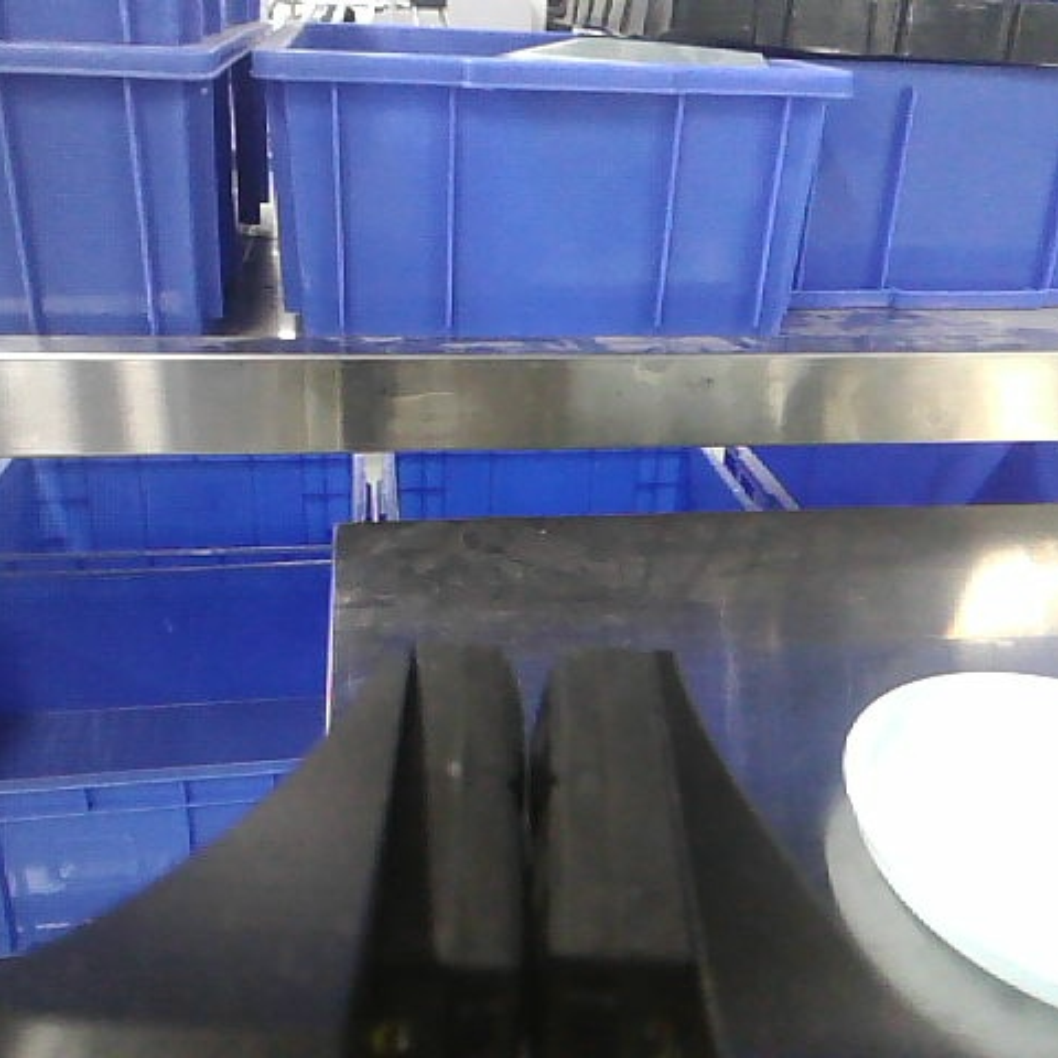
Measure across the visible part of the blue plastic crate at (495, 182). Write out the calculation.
Physical size ~ 32.1 cm
Edges: (276, 178), (807, 189)
Size in pixels = sqrt((807 - 276)**2 + (189 - 178)**2) = 531 px
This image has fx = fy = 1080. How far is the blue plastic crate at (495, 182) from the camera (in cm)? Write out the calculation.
Distance from the camera = focal length * physical size / size in pixels = 1080 * 32.1 / 531 = 65.3 cm
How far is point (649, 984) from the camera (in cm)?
7.2
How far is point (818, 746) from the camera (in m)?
0.468
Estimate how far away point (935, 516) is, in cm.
67.5
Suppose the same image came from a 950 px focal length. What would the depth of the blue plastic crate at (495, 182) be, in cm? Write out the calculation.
Distance from the camera = focal length * physical size / size in pixels = 950 * 32.1 / 531 = 57.4 cm
